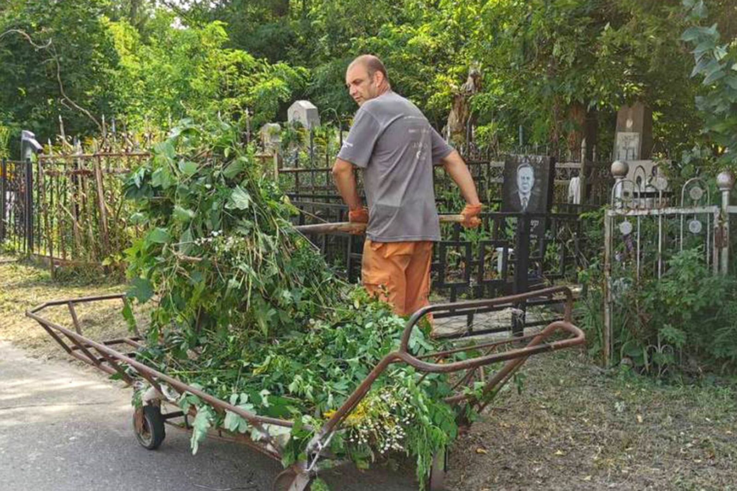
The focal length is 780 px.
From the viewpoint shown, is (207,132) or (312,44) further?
(312,44)

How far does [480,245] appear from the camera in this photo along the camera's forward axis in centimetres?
602

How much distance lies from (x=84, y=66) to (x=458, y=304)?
17605 millimetres

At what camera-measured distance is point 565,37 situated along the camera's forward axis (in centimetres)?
693

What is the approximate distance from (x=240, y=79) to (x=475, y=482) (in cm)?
1781

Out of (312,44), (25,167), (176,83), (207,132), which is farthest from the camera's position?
(312,44)

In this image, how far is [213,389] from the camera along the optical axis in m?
3.51

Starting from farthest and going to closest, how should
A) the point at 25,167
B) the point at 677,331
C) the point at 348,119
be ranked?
the point at 348,119
the point at 25,167
the point at 677,331

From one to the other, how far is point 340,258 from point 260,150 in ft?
5.26

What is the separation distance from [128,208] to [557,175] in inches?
196

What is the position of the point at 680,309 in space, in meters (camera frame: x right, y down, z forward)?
(1.93, 0.40, 4.84)

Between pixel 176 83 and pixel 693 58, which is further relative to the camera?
pixel 176 83

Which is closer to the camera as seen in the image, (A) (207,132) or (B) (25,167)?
(A) (207,132)

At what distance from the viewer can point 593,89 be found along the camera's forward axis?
7297mm

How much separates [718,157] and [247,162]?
3723 millimetres

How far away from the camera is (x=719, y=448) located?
3.94m

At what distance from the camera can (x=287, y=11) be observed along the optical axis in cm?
2827

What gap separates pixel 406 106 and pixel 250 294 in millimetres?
1522

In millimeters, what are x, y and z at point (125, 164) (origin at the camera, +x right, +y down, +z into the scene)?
(-2684, -896, 8602)

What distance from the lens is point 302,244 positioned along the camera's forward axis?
4.20 meters

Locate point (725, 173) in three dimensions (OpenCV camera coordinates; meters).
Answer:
(2.26, -0.46, 4.95)

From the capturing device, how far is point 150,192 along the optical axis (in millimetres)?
3977

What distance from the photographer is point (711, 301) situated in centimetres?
479
